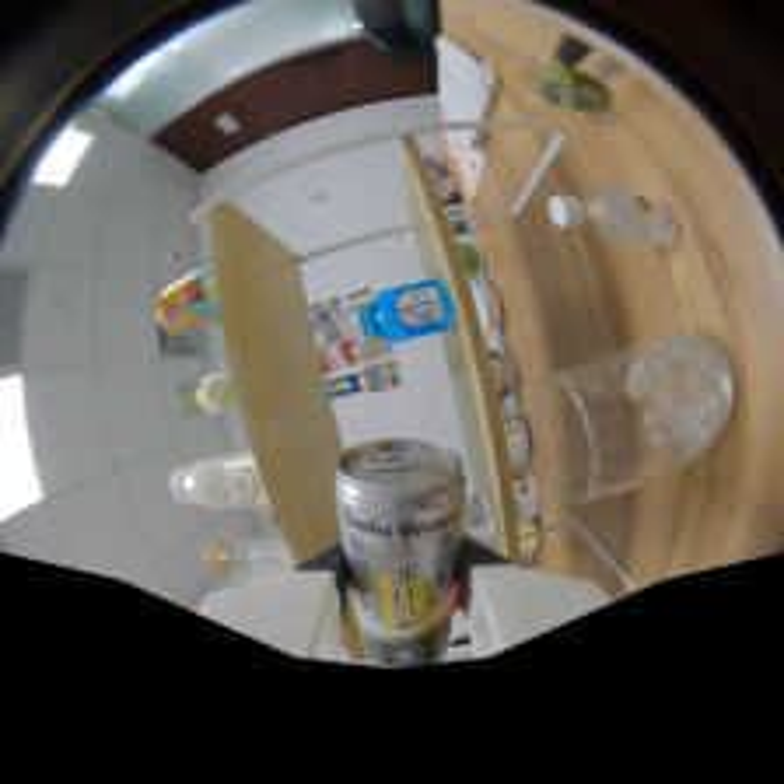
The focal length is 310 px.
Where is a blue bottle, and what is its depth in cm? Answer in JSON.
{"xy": [418, 309], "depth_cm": 20.1}
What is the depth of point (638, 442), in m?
0.091
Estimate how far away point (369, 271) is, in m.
1.980
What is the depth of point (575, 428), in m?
0.148
